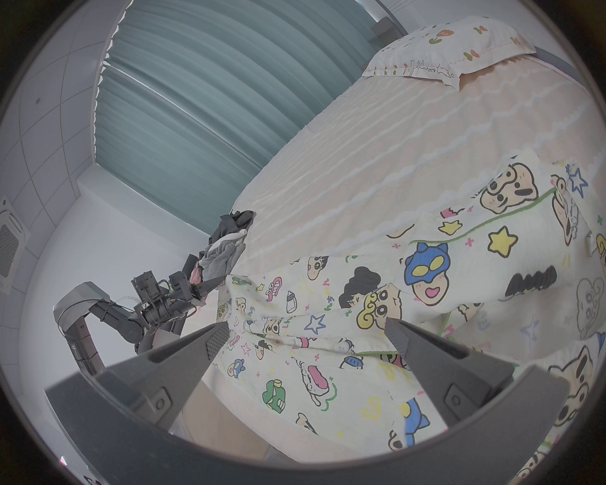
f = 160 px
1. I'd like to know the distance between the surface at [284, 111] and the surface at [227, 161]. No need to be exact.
78 cm
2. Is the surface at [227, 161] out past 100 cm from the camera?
yes
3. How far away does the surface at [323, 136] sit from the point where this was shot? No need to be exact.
56 cm
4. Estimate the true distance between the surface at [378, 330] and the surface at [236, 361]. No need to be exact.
28 cm
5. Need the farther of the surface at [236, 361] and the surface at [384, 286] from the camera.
the surface at [236, 361]
